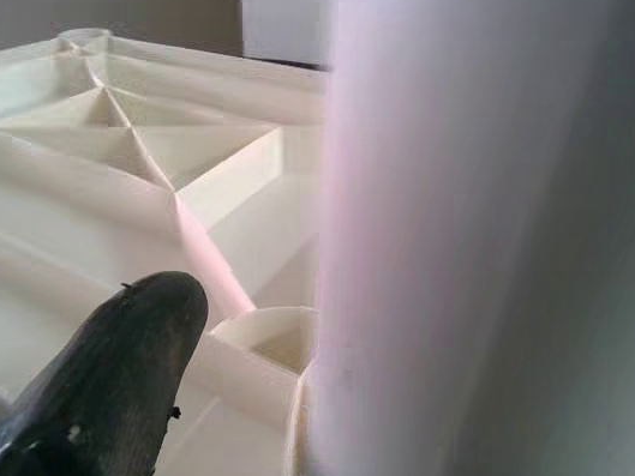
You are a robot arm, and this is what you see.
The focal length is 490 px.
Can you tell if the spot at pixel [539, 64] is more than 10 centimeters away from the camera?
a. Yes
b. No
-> b. No
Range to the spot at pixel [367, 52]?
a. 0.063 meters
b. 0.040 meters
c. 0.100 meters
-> a. 0.063 meters
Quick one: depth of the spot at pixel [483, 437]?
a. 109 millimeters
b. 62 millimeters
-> b. 62 millimeters
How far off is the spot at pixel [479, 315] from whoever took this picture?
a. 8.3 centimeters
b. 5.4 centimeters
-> b. 5.4 centimeters
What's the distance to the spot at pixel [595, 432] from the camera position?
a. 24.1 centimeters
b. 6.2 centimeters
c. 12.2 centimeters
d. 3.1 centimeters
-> b. 6.2 centimeters
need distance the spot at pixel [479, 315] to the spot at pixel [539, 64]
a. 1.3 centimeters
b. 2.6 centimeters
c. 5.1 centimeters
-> b. 2.6 centimeters
